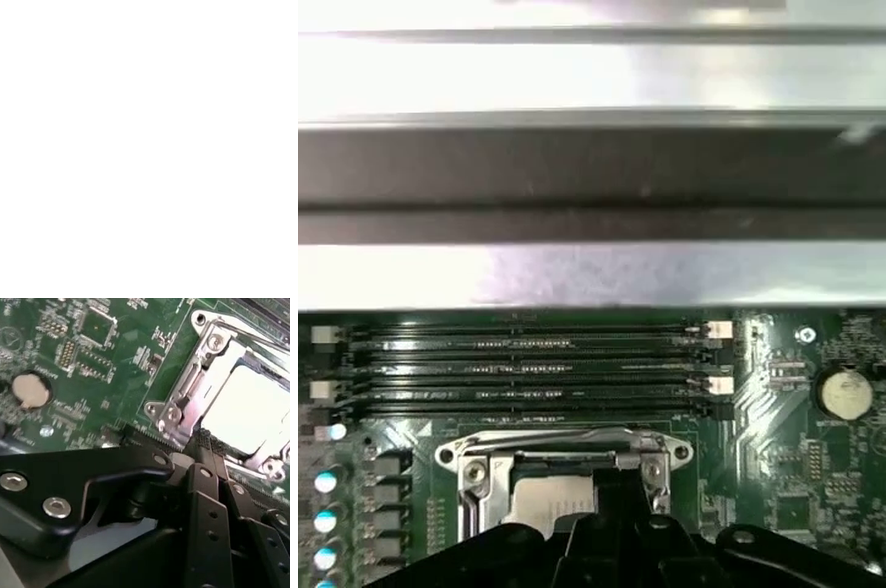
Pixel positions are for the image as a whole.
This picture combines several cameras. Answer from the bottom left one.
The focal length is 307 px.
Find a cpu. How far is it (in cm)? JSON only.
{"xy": [250, 405], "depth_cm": 17.1}
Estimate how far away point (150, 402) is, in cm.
17.9
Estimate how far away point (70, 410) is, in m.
0.186
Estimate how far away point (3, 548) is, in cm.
6.8
